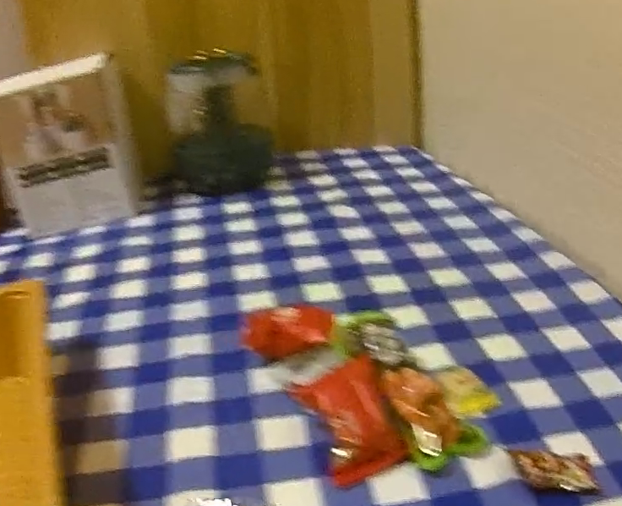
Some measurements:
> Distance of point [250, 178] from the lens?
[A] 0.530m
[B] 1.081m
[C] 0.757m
[C] 0.757m
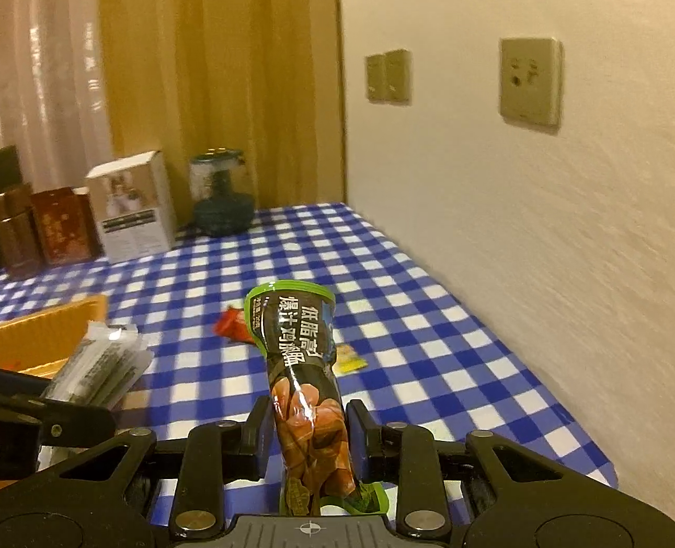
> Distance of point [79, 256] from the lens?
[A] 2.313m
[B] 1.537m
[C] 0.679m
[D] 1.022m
[C] 0.679m
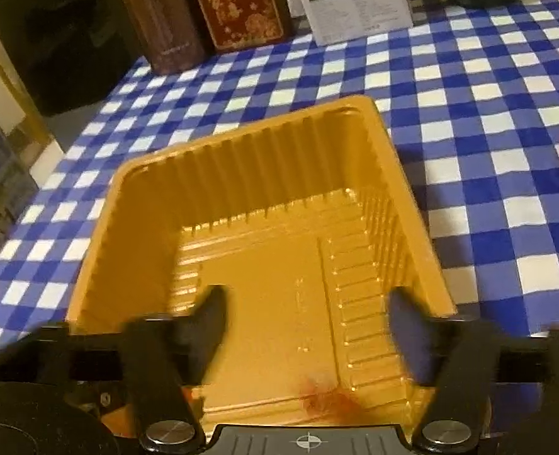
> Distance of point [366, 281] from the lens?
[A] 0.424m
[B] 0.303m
[B] 0.303m
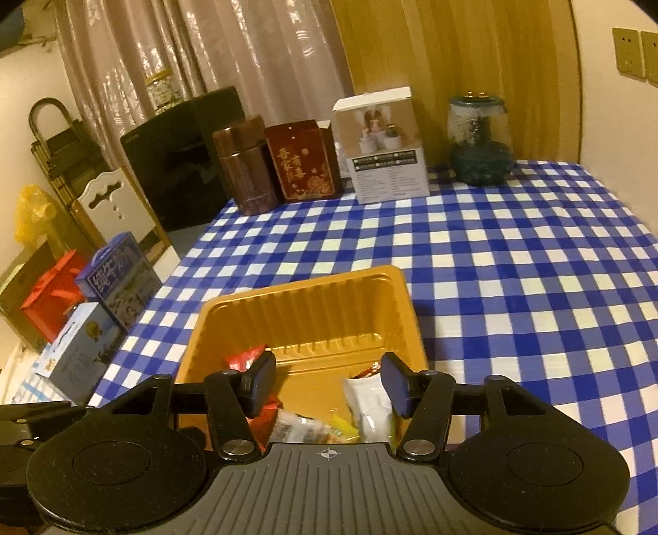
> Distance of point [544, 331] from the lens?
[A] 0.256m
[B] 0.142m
[A] 0.256m
